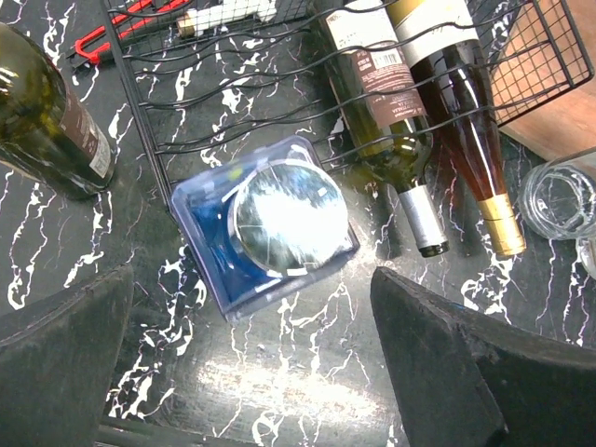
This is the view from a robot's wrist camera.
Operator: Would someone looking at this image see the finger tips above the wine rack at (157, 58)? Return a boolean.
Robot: False.
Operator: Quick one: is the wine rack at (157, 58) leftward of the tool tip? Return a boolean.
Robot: True
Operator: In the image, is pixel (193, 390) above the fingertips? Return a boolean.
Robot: False.
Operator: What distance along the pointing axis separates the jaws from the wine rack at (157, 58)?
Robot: Roughly 33.7 cm.
